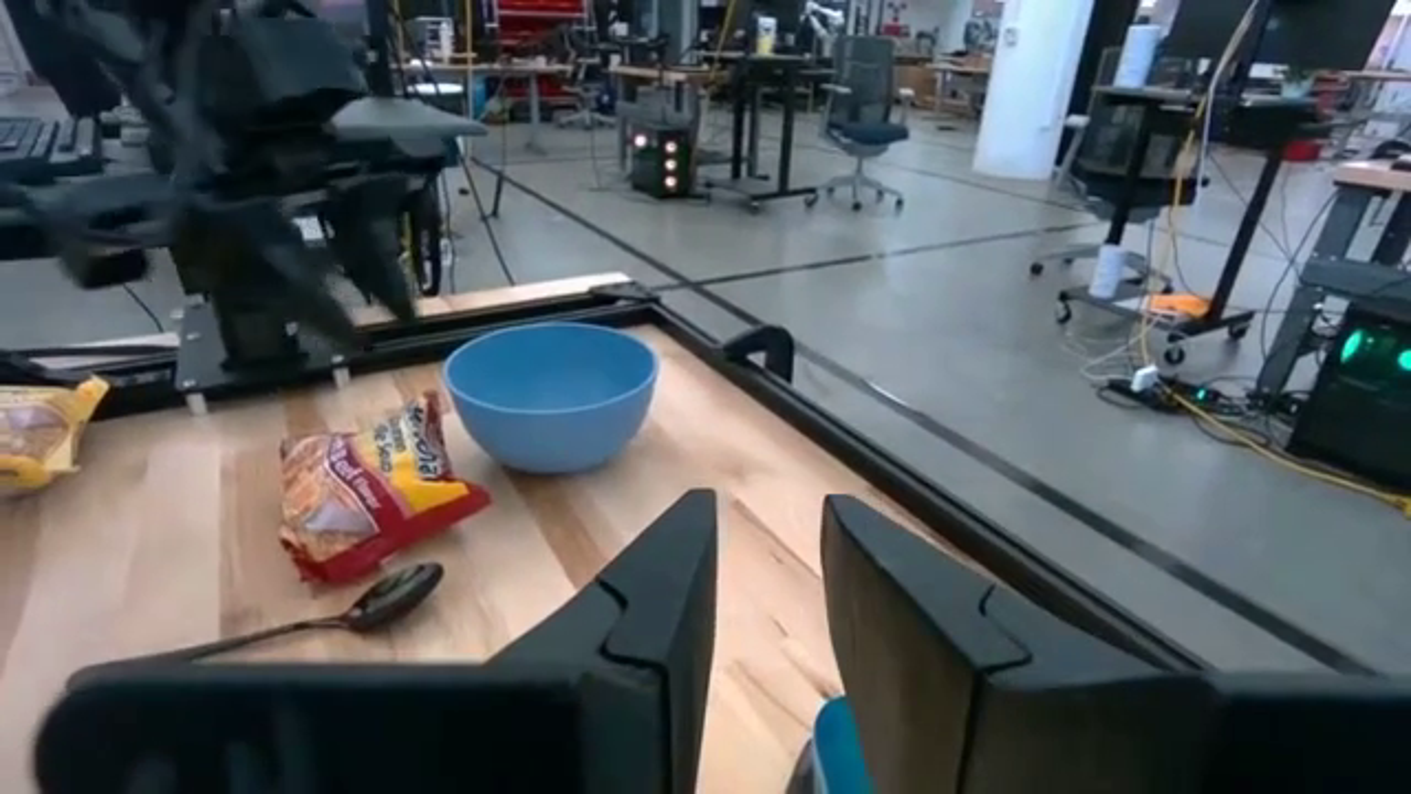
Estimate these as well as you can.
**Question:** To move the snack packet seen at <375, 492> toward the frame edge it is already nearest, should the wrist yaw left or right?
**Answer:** Right.

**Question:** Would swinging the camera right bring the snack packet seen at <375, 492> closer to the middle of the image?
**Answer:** No.

